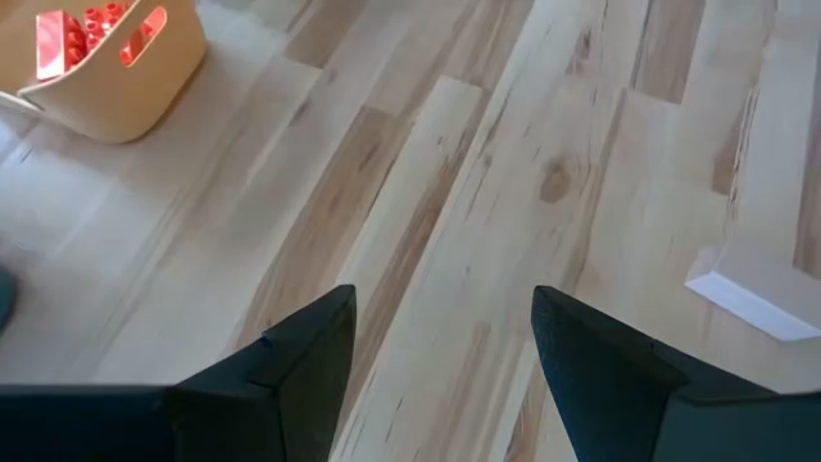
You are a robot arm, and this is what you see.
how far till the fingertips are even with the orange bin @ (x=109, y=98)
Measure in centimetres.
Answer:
Roughly 17.8 centimetres ahead of the tips.
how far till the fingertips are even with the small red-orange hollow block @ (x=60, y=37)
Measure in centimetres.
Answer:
Roughly 23.5 centimetres ahead of the tips.
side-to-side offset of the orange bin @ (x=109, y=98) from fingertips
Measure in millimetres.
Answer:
For the orange bin @ (x=109, y=98): 204 millimetres to the left.
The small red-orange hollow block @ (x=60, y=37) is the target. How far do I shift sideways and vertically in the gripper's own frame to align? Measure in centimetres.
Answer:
The alignment correction needed for the small red-orange hollow block @ (x=60, y=37) in the tool frame is 26.9 centimetres to the left and 8.8 centimetres up.
